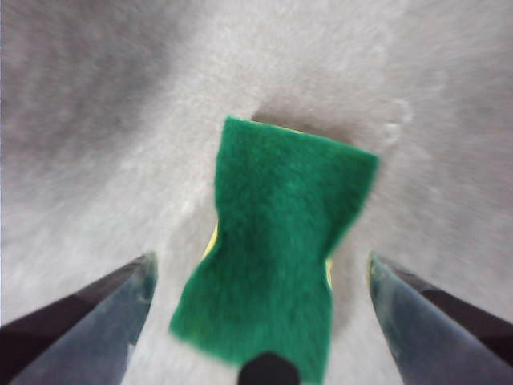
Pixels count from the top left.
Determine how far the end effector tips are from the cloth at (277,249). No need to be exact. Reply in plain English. The cloth lies roughly 17 mm from the fingertips.
